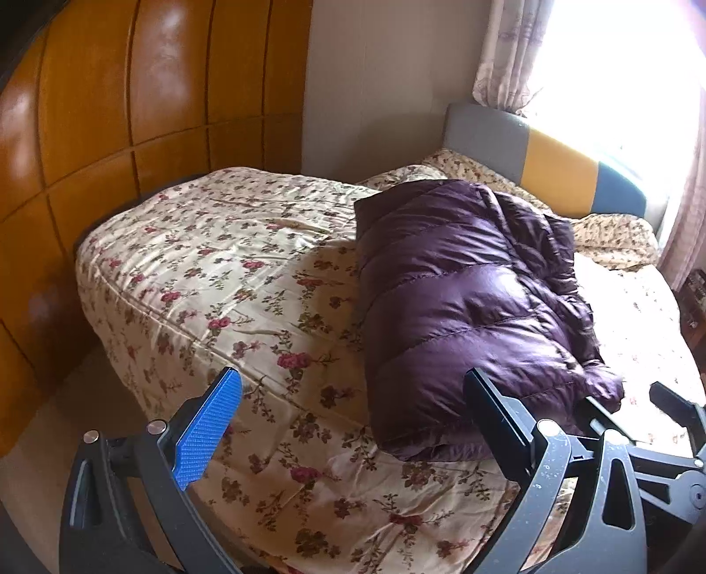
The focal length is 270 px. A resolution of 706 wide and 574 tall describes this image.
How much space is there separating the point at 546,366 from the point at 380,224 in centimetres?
20.9

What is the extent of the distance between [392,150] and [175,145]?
1212 mm

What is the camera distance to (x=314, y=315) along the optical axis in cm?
30.7

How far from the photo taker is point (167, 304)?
0.305m

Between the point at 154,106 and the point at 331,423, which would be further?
the point at 154,106

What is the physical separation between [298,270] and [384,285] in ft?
0.631

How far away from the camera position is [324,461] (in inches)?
8.12

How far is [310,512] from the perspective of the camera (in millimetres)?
190

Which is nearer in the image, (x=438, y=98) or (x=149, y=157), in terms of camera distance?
(x=149, y=157)

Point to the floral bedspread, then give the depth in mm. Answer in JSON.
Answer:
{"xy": [211, 265], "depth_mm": 377}

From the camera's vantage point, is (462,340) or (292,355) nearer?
(462,340)

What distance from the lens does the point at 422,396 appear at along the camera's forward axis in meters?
0.149

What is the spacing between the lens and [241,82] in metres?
1.000

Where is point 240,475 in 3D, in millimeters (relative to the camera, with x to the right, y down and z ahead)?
(-117, 186, 220)

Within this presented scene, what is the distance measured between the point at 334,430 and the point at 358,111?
5.794 ft

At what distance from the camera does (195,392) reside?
0.249 metres

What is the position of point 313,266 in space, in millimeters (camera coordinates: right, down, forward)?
(-57, -43, 394)

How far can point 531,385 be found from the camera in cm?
13.7
